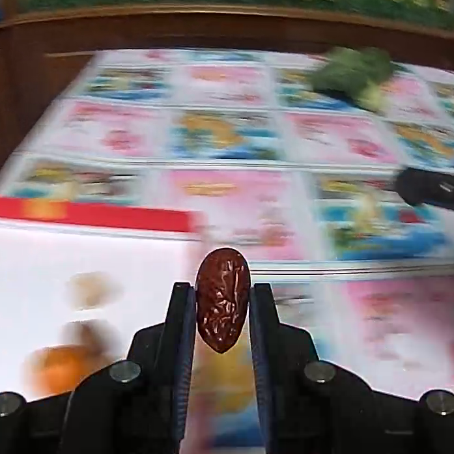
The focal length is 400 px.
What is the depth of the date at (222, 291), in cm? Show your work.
True size ≈ 3.4 cm
Edges: (220, 353), (224, 247)
Size in the image = sqrt((224 - 220)^2 + (353 - 247)^2) = 106 px
Depth = focal length * true size / size in the image = 400 * 3.4 / 106 = 12.8 cm
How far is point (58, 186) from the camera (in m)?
0.37
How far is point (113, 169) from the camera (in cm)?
40.3
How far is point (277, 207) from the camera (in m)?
0.36
